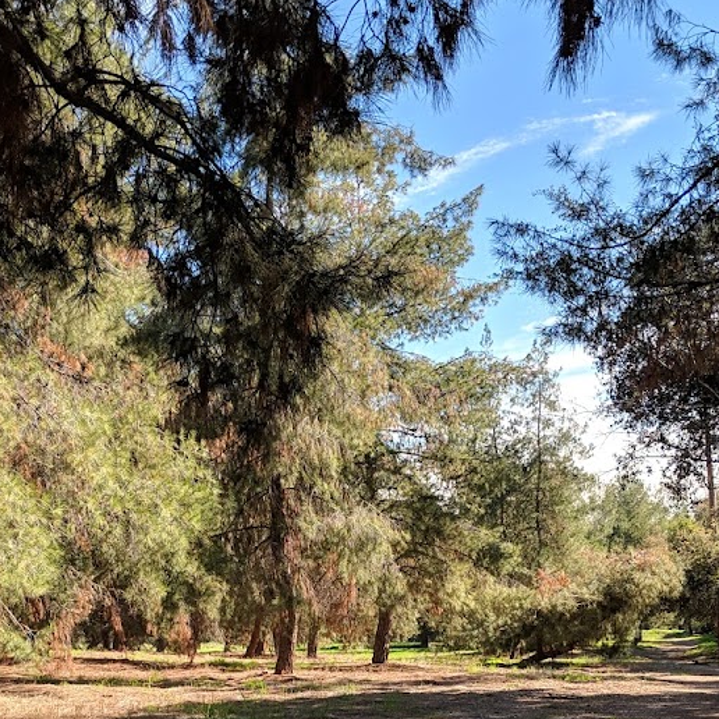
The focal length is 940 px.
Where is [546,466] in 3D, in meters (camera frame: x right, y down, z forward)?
(6.40, 3.66, 31.98)

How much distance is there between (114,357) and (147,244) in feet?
44.5

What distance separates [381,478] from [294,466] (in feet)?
64.7

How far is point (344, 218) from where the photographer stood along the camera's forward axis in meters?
21.7

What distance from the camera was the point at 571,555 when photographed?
3203 cm

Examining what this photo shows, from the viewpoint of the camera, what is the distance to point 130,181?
16.0 ft

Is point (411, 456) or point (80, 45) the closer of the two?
point (80, 45)

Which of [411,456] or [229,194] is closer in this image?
[229,194]

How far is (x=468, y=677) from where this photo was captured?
871 inches

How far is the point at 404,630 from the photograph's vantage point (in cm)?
3021

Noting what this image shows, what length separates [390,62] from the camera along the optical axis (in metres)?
4.25

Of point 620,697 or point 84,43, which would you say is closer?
point 84,43

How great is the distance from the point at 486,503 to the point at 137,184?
2294 cm

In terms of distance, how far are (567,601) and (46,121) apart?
24828mm

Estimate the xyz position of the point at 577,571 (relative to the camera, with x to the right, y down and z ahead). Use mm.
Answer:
(7124, 6958, 30360)

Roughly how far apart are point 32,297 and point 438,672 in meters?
20.5

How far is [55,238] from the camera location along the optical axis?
495 cm

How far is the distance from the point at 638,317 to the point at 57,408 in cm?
795

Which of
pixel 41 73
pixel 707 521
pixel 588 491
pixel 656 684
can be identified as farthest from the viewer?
pixel 588 491

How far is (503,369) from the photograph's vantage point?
2717cm

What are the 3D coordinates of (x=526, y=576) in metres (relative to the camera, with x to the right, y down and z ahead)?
(4.89, 6.37, 27.26)

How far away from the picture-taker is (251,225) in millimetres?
4702

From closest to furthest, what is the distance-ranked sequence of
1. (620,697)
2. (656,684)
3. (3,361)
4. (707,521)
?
(3,361)
(620,697)
(656,684)
(707,521)
